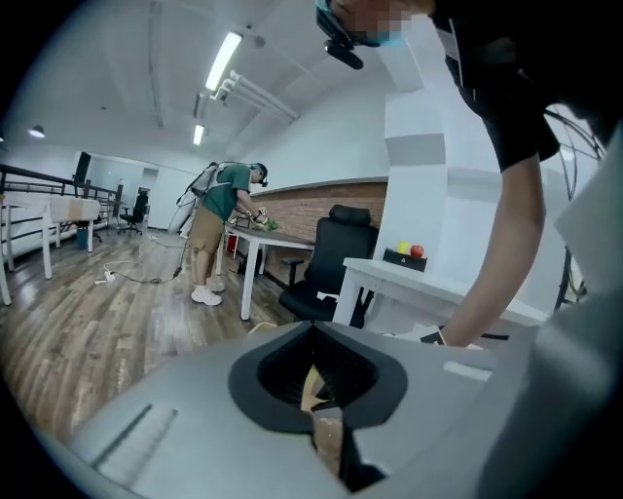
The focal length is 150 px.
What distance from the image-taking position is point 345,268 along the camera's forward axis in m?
1.169

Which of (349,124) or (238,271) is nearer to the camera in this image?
(349,124)

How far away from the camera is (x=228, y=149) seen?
4.119 m

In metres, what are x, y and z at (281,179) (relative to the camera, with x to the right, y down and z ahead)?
(-0.445, -1.084, 2.173)

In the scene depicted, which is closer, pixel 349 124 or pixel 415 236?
pixel 415 236

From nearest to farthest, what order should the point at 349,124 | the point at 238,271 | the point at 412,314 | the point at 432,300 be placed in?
the point at 432,300
the point at 412,314
the point at 349,124
the point at 238,271

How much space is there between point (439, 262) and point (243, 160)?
4.976m

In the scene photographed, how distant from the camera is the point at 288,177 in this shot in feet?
6.697

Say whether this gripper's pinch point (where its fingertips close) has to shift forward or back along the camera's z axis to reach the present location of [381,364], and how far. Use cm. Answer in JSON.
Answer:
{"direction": "back", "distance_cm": 5.7}

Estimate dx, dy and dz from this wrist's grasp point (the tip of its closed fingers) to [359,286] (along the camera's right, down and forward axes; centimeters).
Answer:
(16.8, 8.0, 38.7)

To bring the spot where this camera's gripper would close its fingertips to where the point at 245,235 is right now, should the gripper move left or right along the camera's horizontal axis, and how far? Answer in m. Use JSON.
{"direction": "left", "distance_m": 0.545}

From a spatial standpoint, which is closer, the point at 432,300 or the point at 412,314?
the point at 432,300

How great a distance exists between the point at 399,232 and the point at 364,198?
57.2 centimetres

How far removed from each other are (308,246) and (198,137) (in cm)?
472.7

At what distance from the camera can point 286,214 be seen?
223.1cm

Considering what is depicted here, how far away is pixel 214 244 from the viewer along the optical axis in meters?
1.231

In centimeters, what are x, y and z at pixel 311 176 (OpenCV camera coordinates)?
(1.2, -88.4, 170.6)

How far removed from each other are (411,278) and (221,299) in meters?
1.611

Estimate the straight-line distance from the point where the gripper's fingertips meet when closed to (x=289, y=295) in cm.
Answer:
79.6

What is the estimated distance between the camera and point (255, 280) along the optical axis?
2.158 m

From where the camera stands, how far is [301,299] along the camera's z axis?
2.812 feet

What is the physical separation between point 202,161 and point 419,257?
21.411ft

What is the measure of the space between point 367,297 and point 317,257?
519 mm

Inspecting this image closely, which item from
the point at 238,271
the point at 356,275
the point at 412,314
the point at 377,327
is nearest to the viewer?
the point at 356,275

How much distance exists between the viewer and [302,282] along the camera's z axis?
116.6cm

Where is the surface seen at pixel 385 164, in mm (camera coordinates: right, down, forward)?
(647, -720, 1073)

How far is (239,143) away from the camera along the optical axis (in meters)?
3.675
